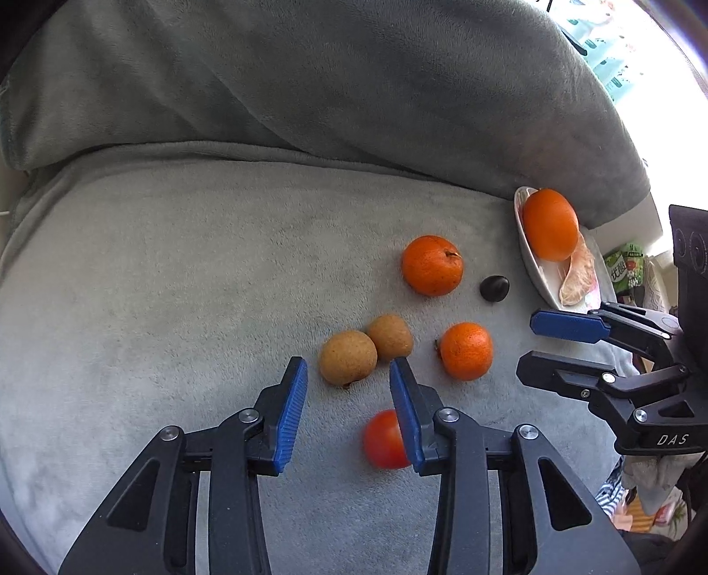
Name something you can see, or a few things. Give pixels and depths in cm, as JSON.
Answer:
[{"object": "tomato", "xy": [382, 440], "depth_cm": 11.7}, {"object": "longans", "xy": [348, 357], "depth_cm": 12.8}]

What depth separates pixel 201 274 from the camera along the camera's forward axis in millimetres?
139

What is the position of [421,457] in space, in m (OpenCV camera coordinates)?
(0.020, 0.045, 0.063)

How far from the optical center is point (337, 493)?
11.8 centimetres

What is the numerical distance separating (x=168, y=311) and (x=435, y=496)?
19.4 centimetres

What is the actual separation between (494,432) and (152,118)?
25.2 cm

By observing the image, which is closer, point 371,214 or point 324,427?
point 324,427

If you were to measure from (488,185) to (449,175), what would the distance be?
0.06 metres

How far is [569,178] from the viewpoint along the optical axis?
0.24m

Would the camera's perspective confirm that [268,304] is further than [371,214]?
No

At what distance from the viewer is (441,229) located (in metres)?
0.21

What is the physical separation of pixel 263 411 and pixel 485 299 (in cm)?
18.6

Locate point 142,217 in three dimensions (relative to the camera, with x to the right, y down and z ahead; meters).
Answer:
(-0.137, -0.050, 0.136)

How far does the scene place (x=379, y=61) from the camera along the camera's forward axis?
113mm

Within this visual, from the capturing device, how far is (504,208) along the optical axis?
0.26m

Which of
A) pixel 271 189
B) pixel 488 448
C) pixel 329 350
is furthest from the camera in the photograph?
pixel 271 189

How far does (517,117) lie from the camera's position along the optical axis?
147 millimetres

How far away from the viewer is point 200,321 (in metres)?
0.13
